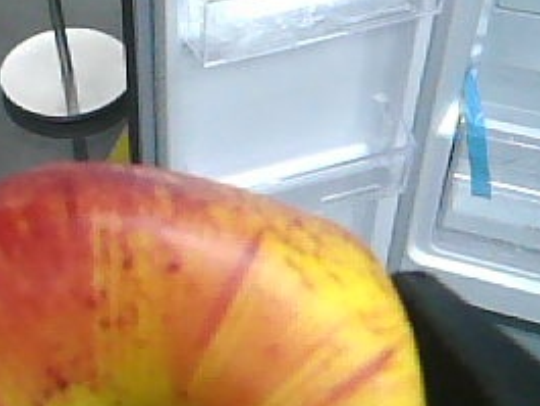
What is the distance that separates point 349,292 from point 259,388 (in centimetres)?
1.3

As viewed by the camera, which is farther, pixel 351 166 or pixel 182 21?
pixel 351 166

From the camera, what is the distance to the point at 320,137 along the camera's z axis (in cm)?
125.2

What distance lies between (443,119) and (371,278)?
130.7 centimetres

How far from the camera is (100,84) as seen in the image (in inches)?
77.67

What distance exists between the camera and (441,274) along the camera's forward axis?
156.3cm

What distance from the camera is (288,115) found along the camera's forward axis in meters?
1.201

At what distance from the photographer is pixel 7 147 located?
188.4 cm

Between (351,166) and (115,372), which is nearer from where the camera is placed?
(115,372)

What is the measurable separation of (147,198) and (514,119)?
5.239 ft

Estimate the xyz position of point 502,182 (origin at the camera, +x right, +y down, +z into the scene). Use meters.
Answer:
(0.327, -0.033, 1.515)

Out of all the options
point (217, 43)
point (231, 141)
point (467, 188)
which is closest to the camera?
point (217, 43)

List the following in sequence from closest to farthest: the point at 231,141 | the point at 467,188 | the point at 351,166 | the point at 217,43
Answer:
the point at 217,43
the point at 231,141
the point at 351,166
the point at 467,188

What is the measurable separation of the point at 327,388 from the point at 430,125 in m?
1.254

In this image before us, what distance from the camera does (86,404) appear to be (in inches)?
3.60

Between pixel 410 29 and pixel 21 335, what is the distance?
3.616ft

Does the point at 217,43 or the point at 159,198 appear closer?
the point at 159,198

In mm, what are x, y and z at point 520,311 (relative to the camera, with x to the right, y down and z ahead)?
(373, 159, 1639)

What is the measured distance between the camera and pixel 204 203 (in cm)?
9.8

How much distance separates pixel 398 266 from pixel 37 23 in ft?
3.461

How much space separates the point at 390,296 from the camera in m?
0.104

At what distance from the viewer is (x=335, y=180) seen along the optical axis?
1.293m

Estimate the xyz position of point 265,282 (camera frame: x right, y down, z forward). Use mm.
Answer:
(0, 7, 95)
